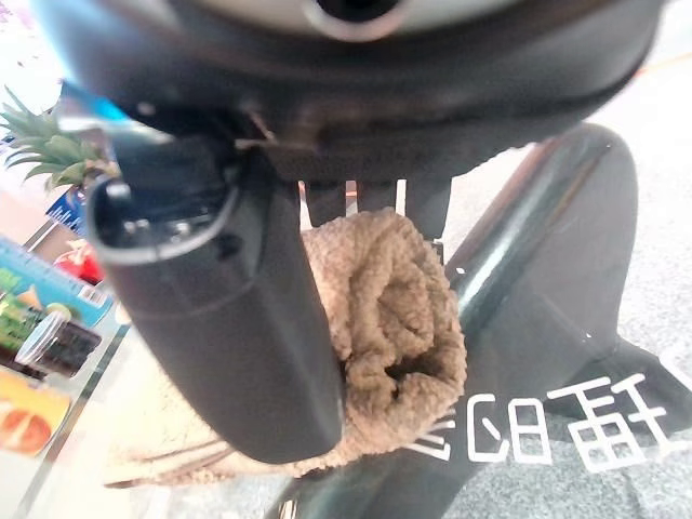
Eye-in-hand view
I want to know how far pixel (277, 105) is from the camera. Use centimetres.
5.0 cm
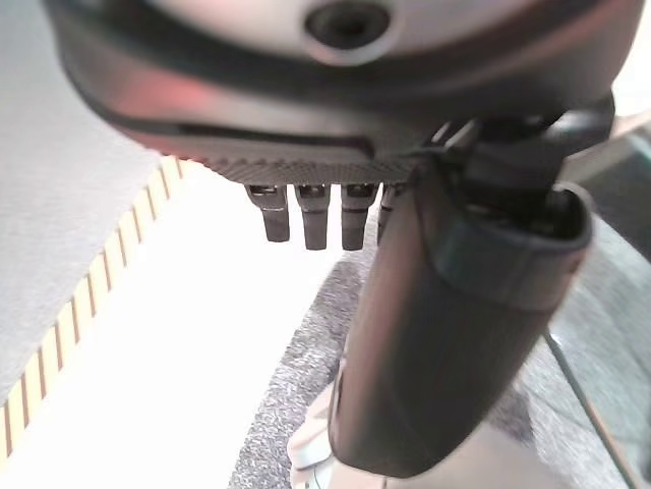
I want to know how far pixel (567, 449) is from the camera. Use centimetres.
49.2 cm
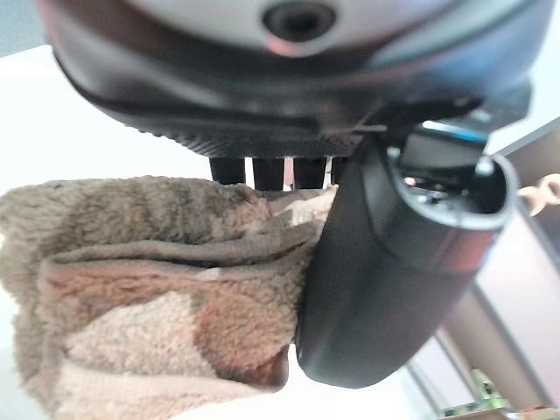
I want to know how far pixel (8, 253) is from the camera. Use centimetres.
7.5 cm
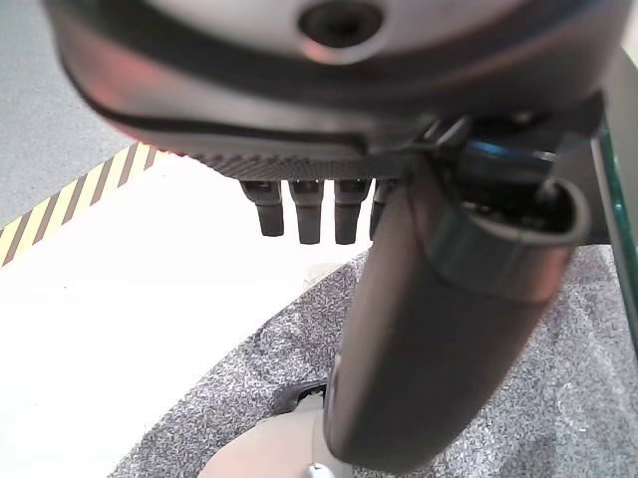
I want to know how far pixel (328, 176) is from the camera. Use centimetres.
7.9 cm
